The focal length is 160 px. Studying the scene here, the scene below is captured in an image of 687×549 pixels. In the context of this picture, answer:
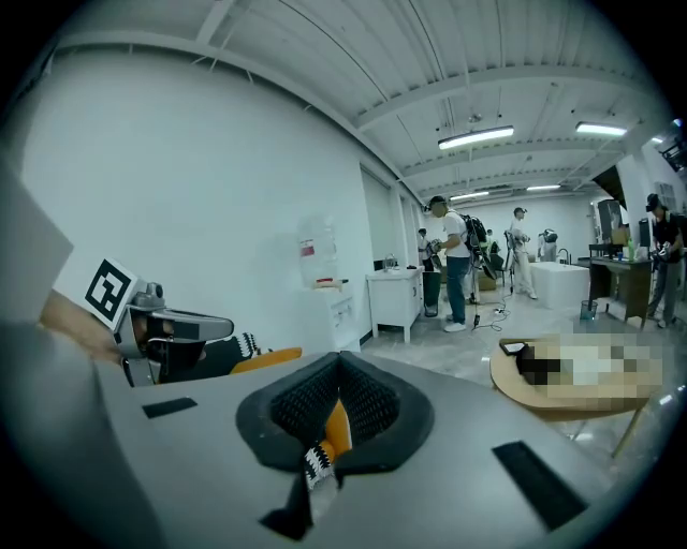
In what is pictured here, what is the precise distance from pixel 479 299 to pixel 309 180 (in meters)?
3.136

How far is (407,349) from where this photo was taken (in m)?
1.516

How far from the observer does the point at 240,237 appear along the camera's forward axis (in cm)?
85.2

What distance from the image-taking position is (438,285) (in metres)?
2.498

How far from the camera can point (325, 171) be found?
1476 millimetres

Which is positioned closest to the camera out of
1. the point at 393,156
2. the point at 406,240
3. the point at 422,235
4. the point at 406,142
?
the point at 406,142

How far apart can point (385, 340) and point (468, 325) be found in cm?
110.4

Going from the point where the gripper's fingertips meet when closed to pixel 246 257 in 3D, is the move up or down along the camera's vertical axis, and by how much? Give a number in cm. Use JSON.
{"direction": "up", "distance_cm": 12.5}

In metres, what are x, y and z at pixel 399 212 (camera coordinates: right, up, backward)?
(1.193, 1.197, -3.172)

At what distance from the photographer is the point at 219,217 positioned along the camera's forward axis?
2.471 ft

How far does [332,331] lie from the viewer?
37.12 inches

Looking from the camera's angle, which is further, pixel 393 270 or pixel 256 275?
pixel 393 270

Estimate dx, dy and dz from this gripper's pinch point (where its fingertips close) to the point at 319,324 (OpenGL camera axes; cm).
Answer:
(-14.4, -29.7, -89.3)

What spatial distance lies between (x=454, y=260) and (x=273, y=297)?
1.871 metres

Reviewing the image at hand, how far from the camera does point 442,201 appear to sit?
1.691 meters

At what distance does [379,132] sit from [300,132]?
136.3 cm

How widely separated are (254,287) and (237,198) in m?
0.557

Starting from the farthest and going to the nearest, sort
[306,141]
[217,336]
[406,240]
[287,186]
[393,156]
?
[406,240] > [393,156] > [306,141] > [287,186] > [217,336]

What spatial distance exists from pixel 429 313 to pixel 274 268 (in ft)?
7.382

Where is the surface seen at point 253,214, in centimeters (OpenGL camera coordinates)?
(-56.4, 34.9, -92.0)

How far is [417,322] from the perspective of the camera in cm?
212.1

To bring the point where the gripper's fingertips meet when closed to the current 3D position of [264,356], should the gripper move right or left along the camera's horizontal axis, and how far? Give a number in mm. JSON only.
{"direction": "left", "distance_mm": 301}

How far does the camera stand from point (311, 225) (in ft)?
3.322

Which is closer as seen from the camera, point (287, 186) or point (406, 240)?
point (287, 186)

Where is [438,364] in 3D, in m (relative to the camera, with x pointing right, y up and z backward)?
(0.834, -0.823, -1.170)

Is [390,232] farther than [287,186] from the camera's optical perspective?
Yes

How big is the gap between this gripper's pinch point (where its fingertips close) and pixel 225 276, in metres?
0.921
